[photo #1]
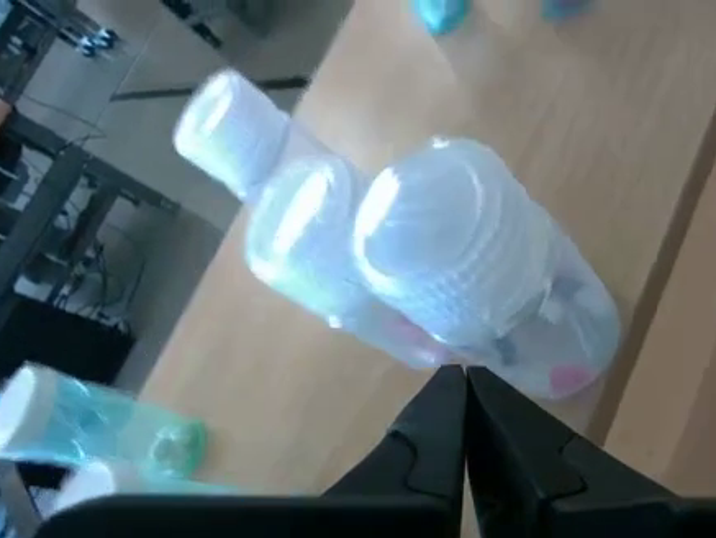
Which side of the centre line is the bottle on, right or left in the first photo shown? right
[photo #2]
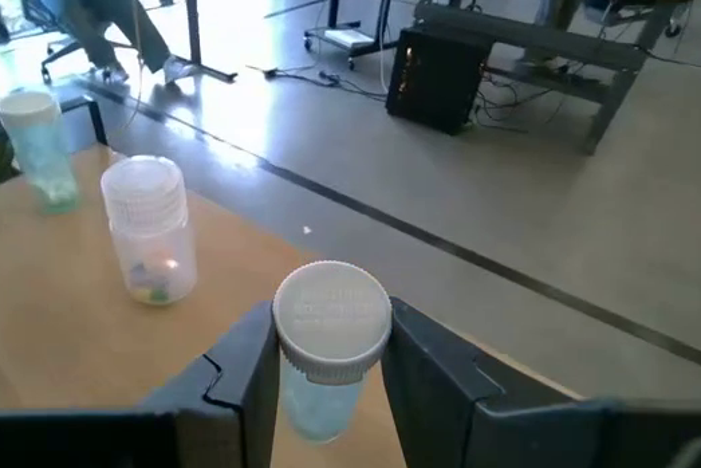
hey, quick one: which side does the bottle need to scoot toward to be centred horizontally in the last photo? right
